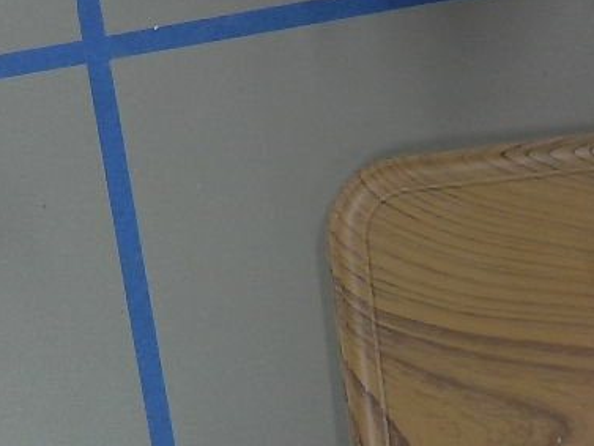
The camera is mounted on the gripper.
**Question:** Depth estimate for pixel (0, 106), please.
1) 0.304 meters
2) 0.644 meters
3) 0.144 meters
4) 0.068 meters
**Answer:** 1) 0.304 meters

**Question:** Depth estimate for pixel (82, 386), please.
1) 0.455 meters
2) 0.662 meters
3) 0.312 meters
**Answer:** 3) 0.312 meters

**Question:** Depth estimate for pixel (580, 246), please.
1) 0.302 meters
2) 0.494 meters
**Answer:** 1) 0.302 meters

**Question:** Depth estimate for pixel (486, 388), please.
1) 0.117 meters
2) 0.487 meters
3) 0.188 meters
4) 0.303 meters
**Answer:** 4) 0.303 meters

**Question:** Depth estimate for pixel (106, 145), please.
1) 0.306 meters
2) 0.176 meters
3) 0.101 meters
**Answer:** 1) 0.306 meters

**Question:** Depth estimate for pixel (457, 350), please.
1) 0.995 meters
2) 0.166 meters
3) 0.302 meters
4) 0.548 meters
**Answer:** 3) 0.302 meters

